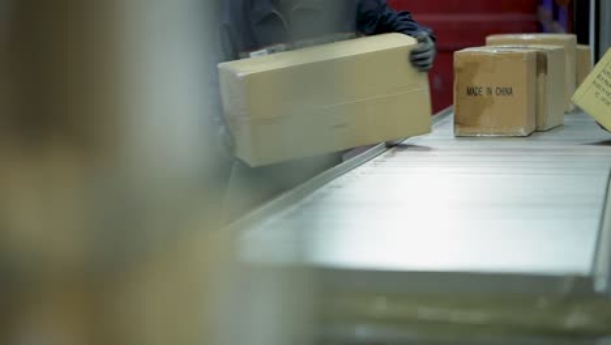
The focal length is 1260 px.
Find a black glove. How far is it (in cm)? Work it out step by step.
Location: (423, 52)
Edge pixels: (422, 71), (426, 34)
Apparent size = √((426 - 422)² + (71 - 34)²) = 37 px
True size ≈ 11.3 cm
Depth = focal length · true size / apparent size = 1260 · 11.3 / 37 = 384.8 cm
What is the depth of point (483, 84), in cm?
451.5
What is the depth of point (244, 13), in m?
3.992
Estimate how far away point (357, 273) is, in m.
2.382
